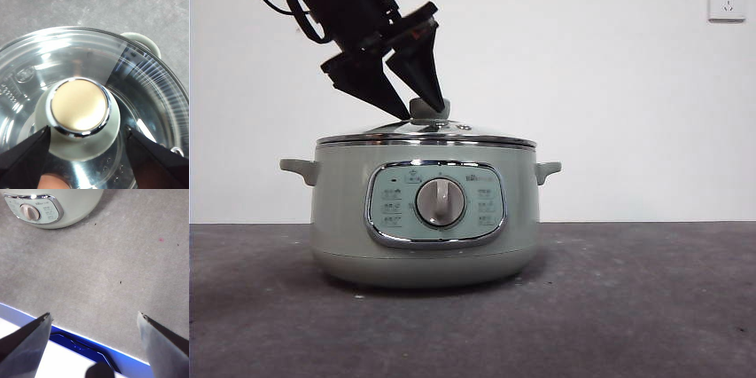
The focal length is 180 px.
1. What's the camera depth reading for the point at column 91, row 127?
The depth of the point at column 91, row 127 is 12.2 centimetres.
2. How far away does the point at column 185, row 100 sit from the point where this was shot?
From the look of it, the point at column 185, row 100 is 19.6 centimetres from the camera.
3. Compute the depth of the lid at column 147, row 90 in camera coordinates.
The lid at column 147, row 90 is at a depth of 22.3 centimetres.
